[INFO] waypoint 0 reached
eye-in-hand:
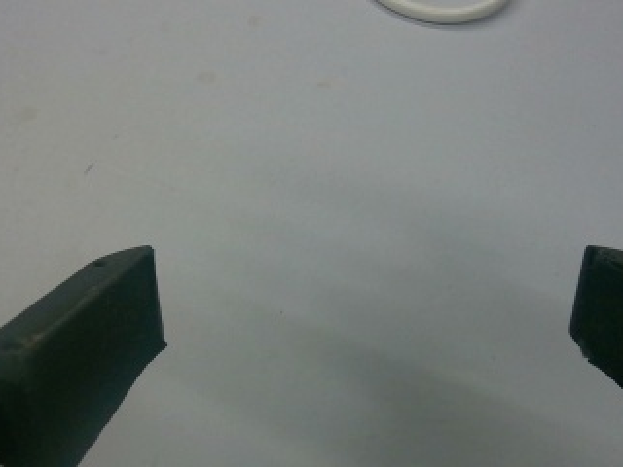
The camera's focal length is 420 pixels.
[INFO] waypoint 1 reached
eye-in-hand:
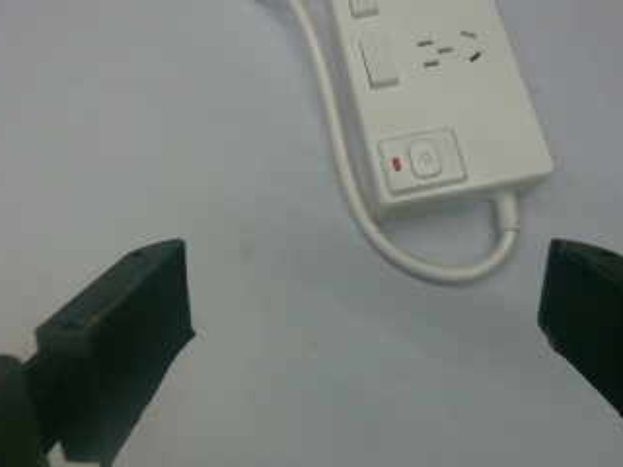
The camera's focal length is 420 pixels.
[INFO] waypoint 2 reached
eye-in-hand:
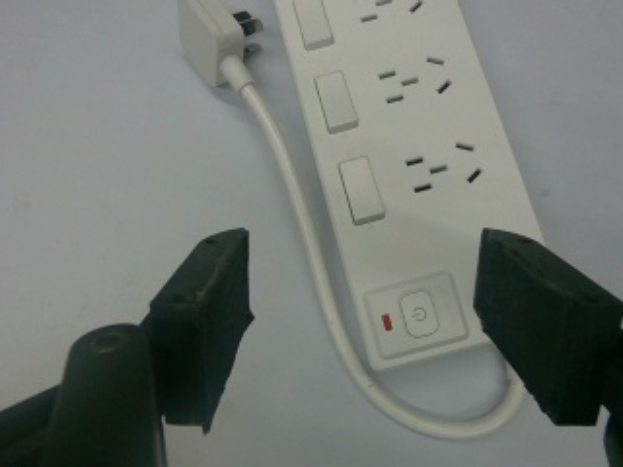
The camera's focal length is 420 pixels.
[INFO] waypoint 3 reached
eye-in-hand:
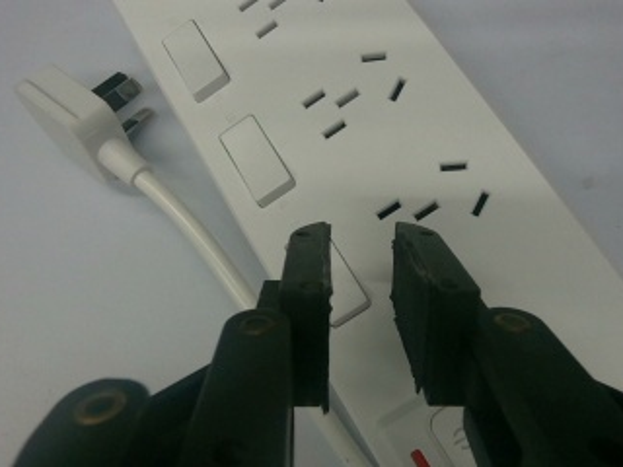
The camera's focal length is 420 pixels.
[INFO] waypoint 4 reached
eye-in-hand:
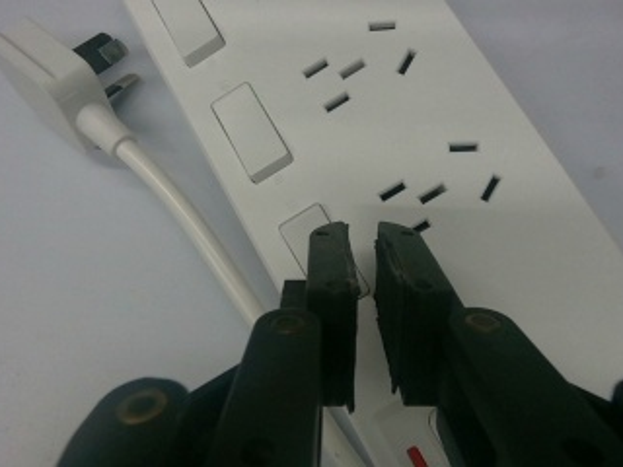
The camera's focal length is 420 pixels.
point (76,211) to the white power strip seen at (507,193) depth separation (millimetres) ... 49
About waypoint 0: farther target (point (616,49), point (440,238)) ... point (616,49)
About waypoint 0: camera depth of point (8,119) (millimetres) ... 211
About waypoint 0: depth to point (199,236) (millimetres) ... 175
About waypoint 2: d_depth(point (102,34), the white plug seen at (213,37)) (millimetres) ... 50
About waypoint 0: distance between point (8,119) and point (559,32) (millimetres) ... 275
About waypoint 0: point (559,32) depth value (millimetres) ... 203
